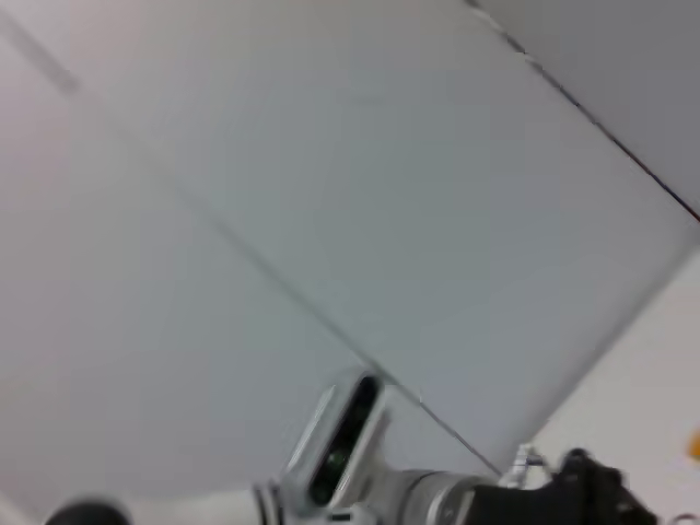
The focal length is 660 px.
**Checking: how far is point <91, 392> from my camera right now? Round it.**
The camera sees point <91, 392> at a depth of 0.79m.

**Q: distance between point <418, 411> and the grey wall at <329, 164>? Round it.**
Going straight from point <418, 411> to the grey wall at <329, 164> covers 0.33m.

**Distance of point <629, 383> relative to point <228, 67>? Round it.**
The vector from point <228, 67> to point <629, 383> has a length of 0.61m.

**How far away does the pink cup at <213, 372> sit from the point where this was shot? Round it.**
The camera can't see the pink cup from here.

